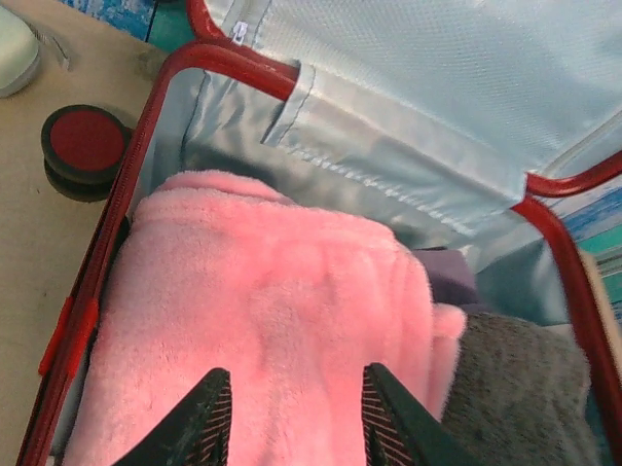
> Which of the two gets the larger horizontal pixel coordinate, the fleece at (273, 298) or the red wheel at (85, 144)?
the fleece
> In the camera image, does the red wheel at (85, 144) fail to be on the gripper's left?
no
